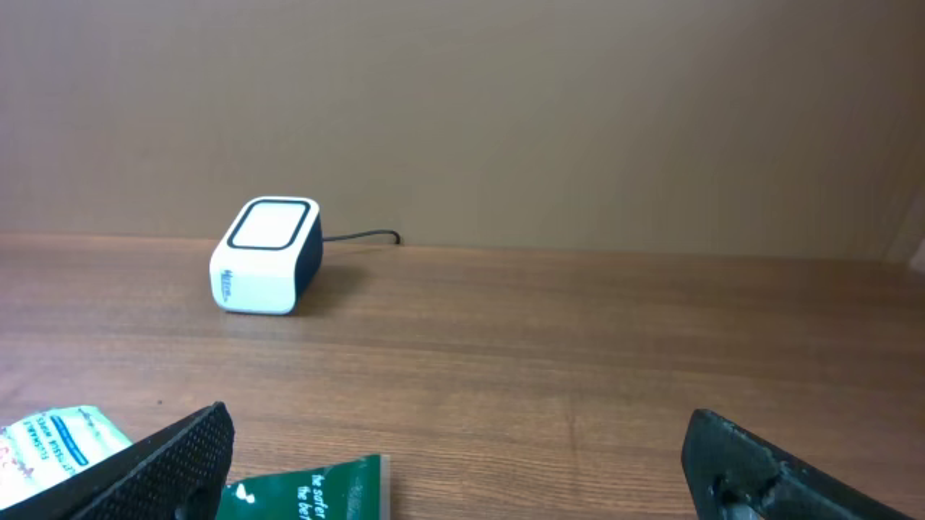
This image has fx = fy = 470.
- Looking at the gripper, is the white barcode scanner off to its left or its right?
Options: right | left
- left
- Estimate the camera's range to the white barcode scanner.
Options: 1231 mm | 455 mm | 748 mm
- 455 mm
